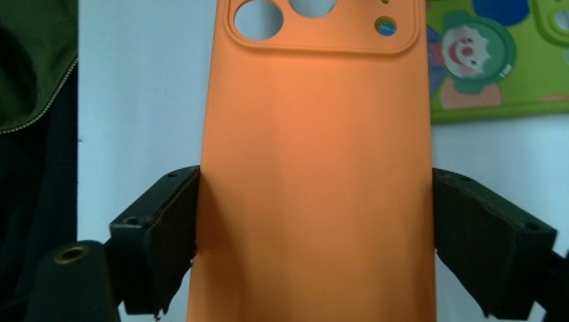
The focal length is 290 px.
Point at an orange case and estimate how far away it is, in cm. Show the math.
Location: (317, 247)
Opposite edges: (201, 161), (430, 161)
Size in pixels = 430 − 201 = 229 px
Physical size ≈ 6.5 cm
Distance = focal length × physical size / size in pixels = 290 × 6.5 / 229 = 8.2 cm
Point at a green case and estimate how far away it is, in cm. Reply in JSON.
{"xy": [498, 39], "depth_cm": 15.3}
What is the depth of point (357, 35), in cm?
8.8
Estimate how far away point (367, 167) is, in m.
0.082
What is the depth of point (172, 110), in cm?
17.2
